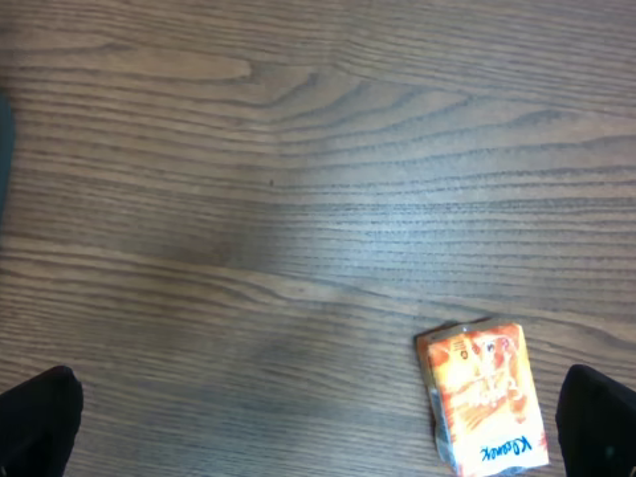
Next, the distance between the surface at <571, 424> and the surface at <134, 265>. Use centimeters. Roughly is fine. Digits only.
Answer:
23
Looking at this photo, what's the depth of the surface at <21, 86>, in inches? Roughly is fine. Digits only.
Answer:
10
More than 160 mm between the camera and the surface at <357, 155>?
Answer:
yes
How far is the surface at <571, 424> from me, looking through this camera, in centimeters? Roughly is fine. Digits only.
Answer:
9
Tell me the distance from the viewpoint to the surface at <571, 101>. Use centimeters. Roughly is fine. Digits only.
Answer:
26
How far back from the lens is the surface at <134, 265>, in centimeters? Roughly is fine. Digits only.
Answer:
25
